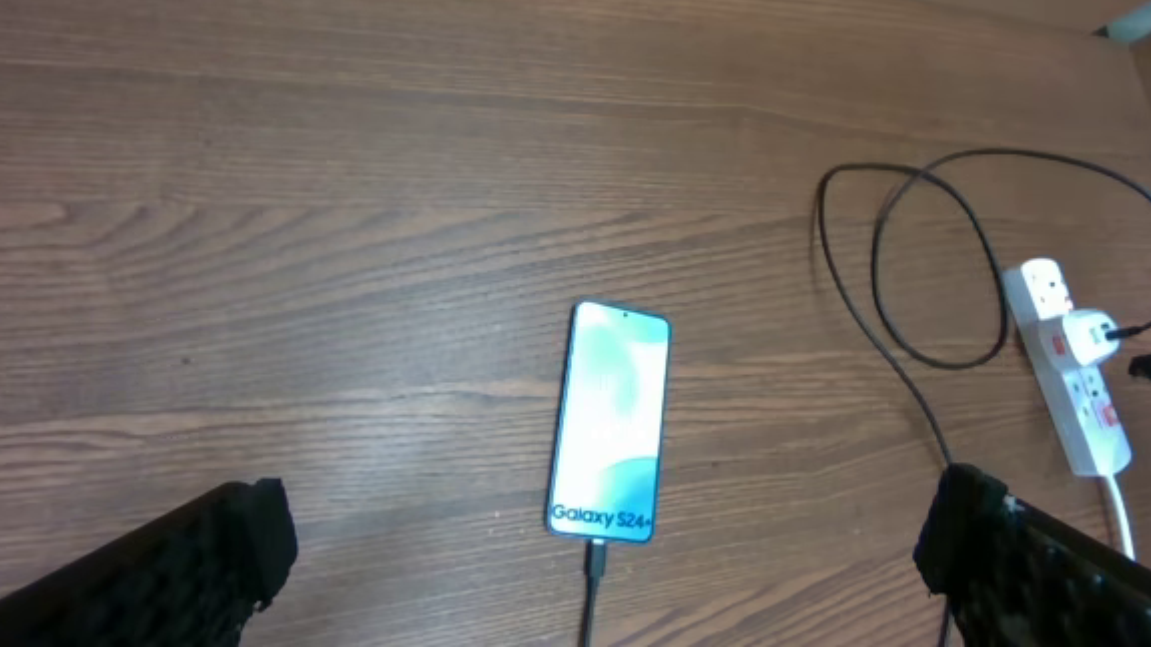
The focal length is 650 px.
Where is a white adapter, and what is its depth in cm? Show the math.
Location: (1061, 333)
Opposite edges: (1040, 259), (1120, 470)
Apparent size = sqrt((1120 - 1040)^2 + (470 - 259)^2) = 226 px
Actual size ≈ 21.0 cm
Distance from the camera = focal length * actual size / apparent size = 650 * 21.0 / 226 = 60.4 cm
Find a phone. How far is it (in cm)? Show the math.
Location: (604, 493)
Opposite edges: (598, 537), (624, 308)
Apparent size = sqrt((624 - 598)^2 + (537 - 308)^2) = 230 px
Actual size ≈ 15.7 cm
Distance from the camera = focal length * actual size / apparent size = 650 * 15.7 / 230 = 44.4 cm
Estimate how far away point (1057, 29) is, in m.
0.810
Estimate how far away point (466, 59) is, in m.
0.489
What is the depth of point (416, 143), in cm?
45.7
